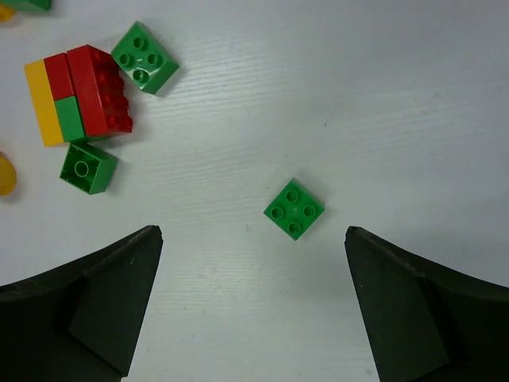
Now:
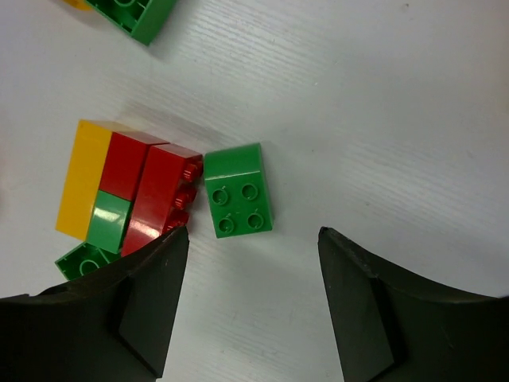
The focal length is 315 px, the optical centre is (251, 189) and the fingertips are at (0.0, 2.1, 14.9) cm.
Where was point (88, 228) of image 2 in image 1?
[61, 131]
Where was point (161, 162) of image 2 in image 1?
[77, 58]
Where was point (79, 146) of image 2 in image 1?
[31, 82]
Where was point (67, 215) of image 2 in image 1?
[46, 131]
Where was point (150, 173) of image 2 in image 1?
[75, 68]
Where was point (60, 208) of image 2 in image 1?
[41, 130]
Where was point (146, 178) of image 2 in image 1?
[75, 74]
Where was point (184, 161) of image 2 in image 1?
[90, 48]
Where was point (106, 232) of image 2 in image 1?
[72, 125]
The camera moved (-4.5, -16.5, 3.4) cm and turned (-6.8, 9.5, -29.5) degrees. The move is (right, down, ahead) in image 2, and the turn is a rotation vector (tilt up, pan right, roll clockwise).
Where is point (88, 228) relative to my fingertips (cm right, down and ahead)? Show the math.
In image 1: (61, 131)
Lens distortion: small
Corrected for the turn = (61, 131) rotated by (6.8, -9.5, 29.5) degrees = (47, -33)
Parallax in y = -33 - 228 = -261 px
Pixels from centre = -33 - 189 = -222 px
Depth = (focal length * move down - pixels from centre * move ahead) / parallax = (315 * (-16.5) - (-222) * 3.4) / (-261) = (-5197.5 - (-754.8)) / (-261) = -4442.7 / (-261) = 17.0 cm
Right of the camera = (x - centre x) * depth / focal length = (88 - 251) * 17.0 / 315 = -8.8 cm
Down from the camera = (y - centre y) * depth / focal length = (228 - 189) * 17.0 / 315 = 2.1 cm
Offset = (right, down, depth) - fingertips = (-8.8, 2.1, 17.0) - (0.0, 2.1, 14.9) = (-8.8, 0.0, 2.1) cm
If I closed now, would that point be between the fingertips? no
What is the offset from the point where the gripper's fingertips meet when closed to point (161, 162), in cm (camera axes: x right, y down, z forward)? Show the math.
In image 1: (77, 58)
Lens distortion: small
Corrected for the turn = (77, 58) rotated by (6.8, -9.5, 29.5) degrees = (104, -101)
Parallax in y = -101 - 162 = -263 px
Pixels from centre = -101 - 189 = -290 px
Depth = (focal length * move down - pixels from centre * move ahead) / parallax = (315 * (-16.5) - (-290) * 3.4) / (-263) = (-5197.5 - (-986)) / (-263) = -4211.5 / (-263) = 16.0 cm
Right of the camera = (x - centre x) * depth / focal length = (161 - 251) * 16.0 / 315 = -4.6 cm
Down from the camera = (y - centre y) * depth / focal length = (162 - 189) * 16.0 / 315 = -1.4 cm
Offset = (right, down, depth) - fingertips = (-4.6, -1.4, 16.0) - (0.0, 2.1, 14.9) = (-4.6, -3.5, 1.1) cm
If I closed now, would that point be between the fingertips? no
